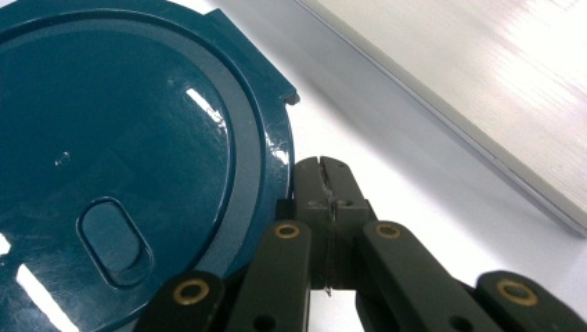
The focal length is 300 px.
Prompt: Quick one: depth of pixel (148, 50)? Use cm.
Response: 9.4 cm

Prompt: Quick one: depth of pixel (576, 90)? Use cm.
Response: 18.1 cm

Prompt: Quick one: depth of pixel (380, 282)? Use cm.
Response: 6.0 cm

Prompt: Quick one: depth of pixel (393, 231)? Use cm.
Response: 7.2 cm

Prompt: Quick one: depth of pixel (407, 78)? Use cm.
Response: 18.5 cm

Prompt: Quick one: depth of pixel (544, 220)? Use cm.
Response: 16.9 cm

